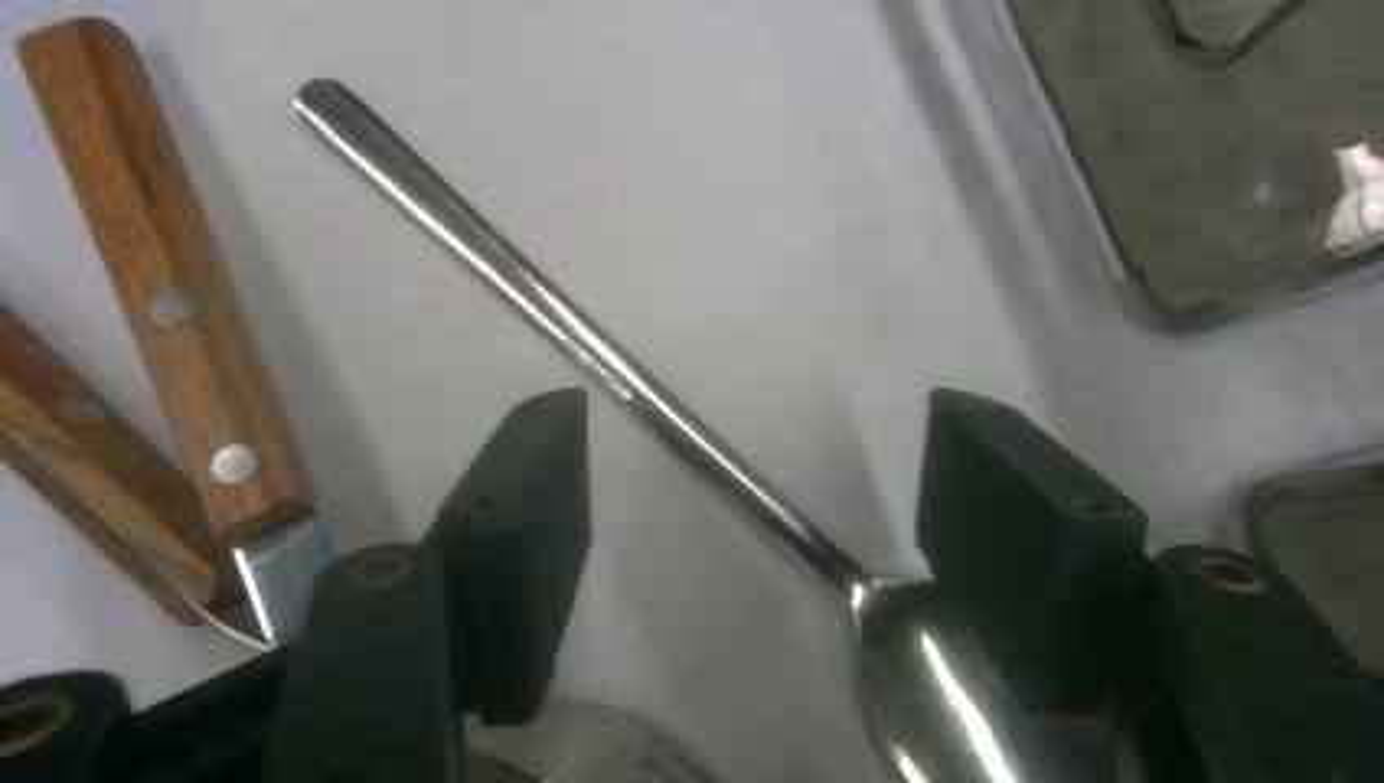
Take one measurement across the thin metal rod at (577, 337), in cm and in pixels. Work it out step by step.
True span: about 13.4 cm
Edges: (309, 86), (852, 595)
Span in the image = sqrt((852 - 309)^2 + (595 - 86)^2) = 744 px
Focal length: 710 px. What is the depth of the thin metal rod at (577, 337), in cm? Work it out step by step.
Depth = focal length * true span / span in the image = 710 * 13.4 / 744 = 12.8 cm
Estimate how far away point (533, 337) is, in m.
0.125
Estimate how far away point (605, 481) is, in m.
0.121
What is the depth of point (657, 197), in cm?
13.3
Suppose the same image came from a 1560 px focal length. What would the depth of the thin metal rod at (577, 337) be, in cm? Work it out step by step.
Depth = focal length * true span / span in the image = 1560 * 13.4 / 744 = 28.1 cm
